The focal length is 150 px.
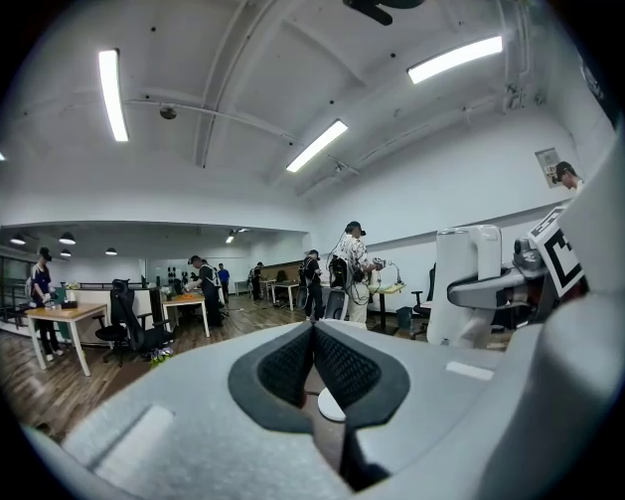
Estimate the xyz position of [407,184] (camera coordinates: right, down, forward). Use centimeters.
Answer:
(171.2, -117.5, 231.0)

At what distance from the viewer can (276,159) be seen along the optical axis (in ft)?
9.31

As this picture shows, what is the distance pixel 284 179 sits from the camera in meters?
3.51

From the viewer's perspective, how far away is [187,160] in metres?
2.26

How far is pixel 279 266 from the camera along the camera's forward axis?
5.91 metres

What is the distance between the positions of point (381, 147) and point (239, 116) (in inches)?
96.55

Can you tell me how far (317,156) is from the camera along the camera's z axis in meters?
2.80

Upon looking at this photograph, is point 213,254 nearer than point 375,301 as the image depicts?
No

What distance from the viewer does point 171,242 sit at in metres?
4.01

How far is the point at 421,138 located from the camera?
197.8cm

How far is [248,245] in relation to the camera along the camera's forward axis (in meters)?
5.71

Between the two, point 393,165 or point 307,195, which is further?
point 307,195

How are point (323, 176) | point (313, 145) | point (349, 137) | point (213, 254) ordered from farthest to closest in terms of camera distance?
point (213, 254) > point (323, 176) > point (349, 137) > point (313, 145)

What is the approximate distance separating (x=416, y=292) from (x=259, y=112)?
11.535 ft

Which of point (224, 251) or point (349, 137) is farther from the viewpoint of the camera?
point (224, 251)

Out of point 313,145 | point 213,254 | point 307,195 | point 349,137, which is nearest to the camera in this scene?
point 313,145

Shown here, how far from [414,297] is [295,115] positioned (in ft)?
11.89

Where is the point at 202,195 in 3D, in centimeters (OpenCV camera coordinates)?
(-219.3, -109.1, 249.1)

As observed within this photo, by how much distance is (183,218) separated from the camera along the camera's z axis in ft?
7.37

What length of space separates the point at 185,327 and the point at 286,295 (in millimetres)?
3196

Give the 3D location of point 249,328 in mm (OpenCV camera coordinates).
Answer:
(-1264, 1598, 2712)

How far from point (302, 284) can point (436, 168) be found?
3.18m

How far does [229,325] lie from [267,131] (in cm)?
390.5
